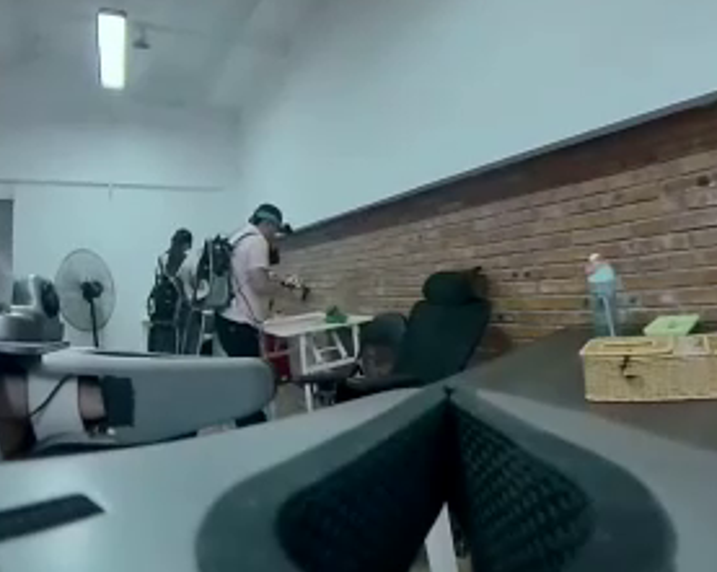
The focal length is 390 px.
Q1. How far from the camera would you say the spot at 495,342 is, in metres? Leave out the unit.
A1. 1.70

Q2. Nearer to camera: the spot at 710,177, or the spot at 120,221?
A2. spot at 710,177

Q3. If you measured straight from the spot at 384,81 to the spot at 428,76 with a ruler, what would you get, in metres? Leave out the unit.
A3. 0.39

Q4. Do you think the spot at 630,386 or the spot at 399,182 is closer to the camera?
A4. spot at 630,386

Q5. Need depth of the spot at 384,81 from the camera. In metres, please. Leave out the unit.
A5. 1.98

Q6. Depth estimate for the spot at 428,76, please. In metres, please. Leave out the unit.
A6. 1.67

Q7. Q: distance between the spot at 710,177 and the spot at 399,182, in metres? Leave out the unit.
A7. 1.43

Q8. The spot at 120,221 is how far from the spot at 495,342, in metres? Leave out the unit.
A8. 4.11

